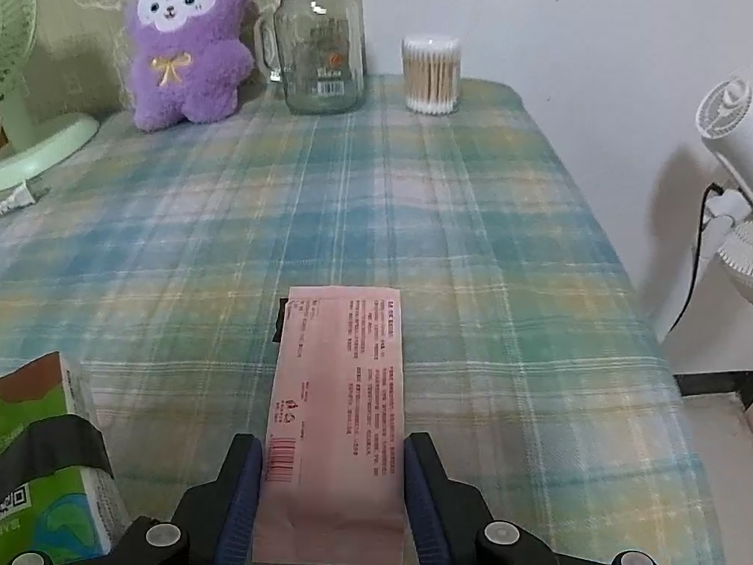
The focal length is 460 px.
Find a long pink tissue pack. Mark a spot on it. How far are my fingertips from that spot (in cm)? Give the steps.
Where the fingertips would meet: at (334, 458), depth: about 12.9 cm
Long pink tissue pack: at (332, 507), depth: about 11.1 cm
Ahead = object depth - fingertip depth = 11.1 - 12.9 = -1.8 cm
Right of the fingertips: about -0.1 cm
Down from the fingertips: about 0.8 cm
Straight-line distance = sqrt(ahead^2 + right^2 + down^2) = sqrt((-1.8)^2 + (-0.1)^2 + 0.8^2) = 2.0 cm
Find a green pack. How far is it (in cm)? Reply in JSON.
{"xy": [71, 513], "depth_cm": 9.7}
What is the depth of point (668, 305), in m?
0.514
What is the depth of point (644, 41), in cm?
38.1
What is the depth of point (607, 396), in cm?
18.0
